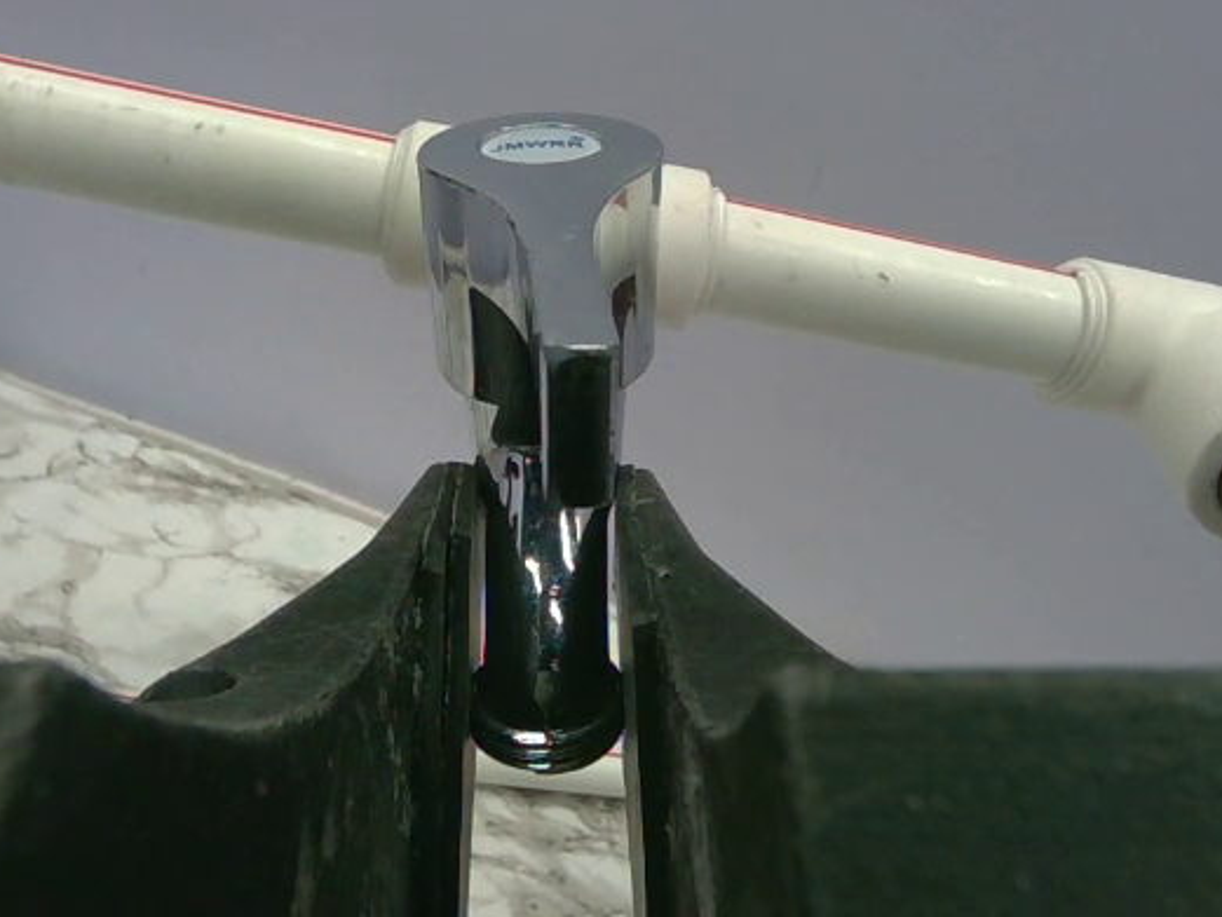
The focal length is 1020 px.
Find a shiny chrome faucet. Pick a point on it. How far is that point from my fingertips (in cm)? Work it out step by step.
Where the fingertips would meet: pixel (551, 488), depth ≈ 14.9 cm
Shiny chrome faucet: pixel (535, 179), depth ≈ 11.8 cm
Ahead = object depth − fingertip depth = 11.8 − 14.9 = -3.1 cm
Right of the fingertips ≈ -0.1 cm
Down from the fingertips ≈ -4.0 cm
Total distance = √(ahead² + right² + down²) = √((-3.1)² + (-0.1)² + (-4.0)²) = 5.1 cm
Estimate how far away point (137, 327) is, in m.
0.76
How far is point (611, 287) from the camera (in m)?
0.12
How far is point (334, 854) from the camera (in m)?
0.07
